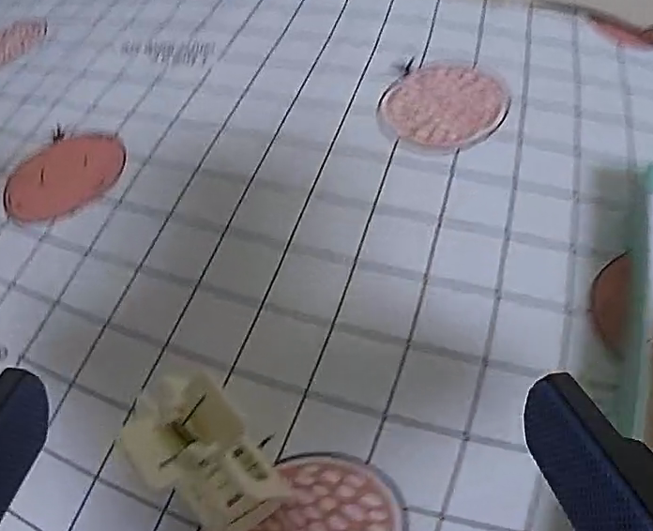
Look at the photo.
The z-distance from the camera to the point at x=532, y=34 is 30.9 centimetres.
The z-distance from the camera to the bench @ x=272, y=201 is 25.5 centimetres.
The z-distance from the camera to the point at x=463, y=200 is 24.5 centimetres.
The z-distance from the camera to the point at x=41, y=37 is 36.4 centimetres.
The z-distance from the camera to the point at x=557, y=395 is 9.6 centimetres.
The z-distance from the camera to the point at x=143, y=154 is 28.0 centimetres.
